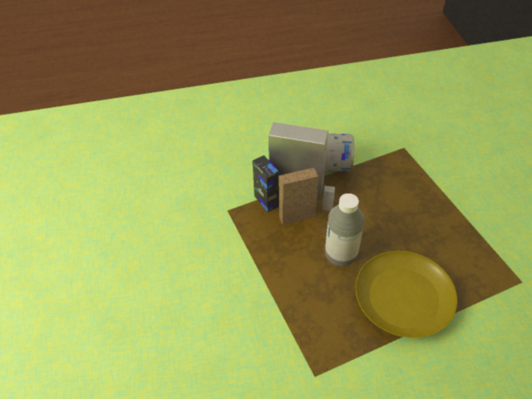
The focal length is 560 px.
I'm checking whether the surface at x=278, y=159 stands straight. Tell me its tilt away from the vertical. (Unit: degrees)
0°
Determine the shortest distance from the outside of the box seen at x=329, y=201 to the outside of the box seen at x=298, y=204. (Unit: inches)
0.7 inches
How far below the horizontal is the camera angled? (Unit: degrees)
50°
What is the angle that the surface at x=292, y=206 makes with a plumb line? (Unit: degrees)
0°
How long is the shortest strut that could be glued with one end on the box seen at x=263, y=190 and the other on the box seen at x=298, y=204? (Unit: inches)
0.8 inches
